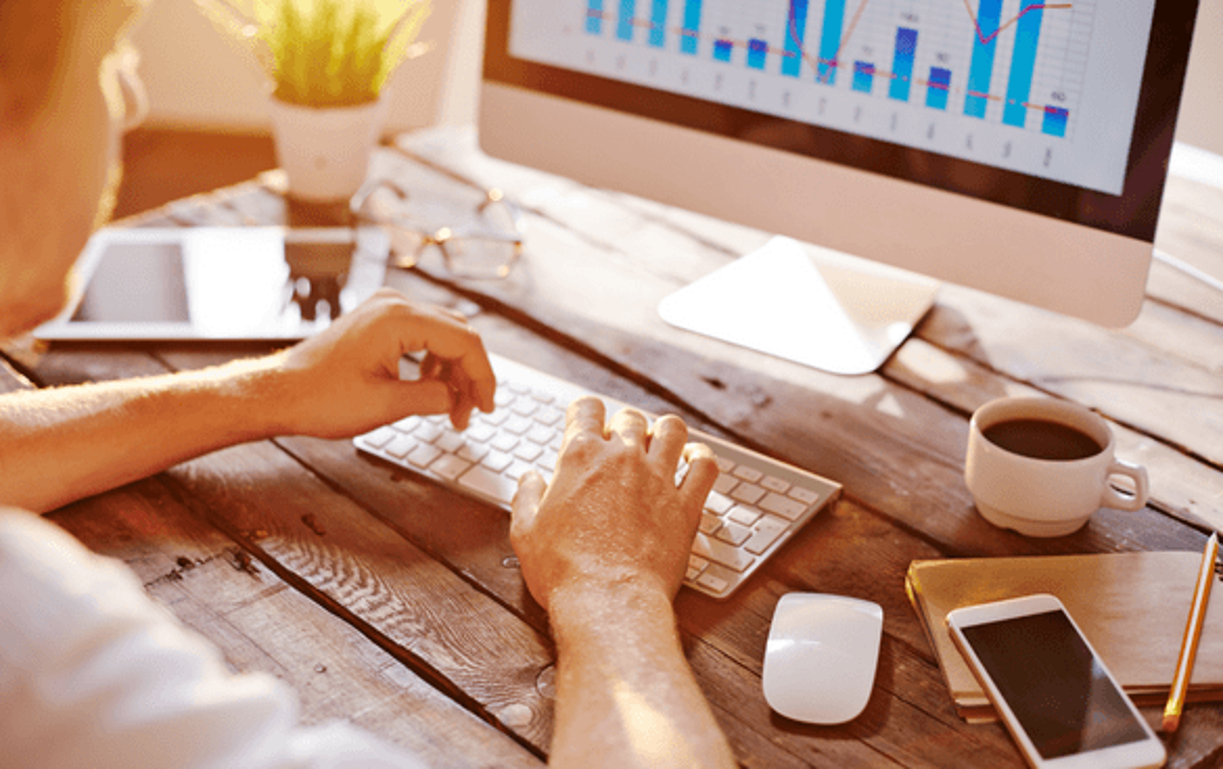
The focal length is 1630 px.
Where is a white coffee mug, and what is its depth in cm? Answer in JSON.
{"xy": [1046, 467], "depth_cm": 83.7}
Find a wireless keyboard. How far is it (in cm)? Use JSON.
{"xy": [538, 439], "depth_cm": 91.5}
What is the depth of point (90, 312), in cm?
103.5
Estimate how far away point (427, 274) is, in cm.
112.5
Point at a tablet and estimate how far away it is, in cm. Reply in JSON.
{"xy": [218, 285], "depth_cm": 107.0}
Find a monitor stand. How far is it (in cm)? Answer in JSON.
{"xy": [805, 306], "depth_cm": 106.3}
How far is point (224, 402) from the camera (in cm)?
91.5
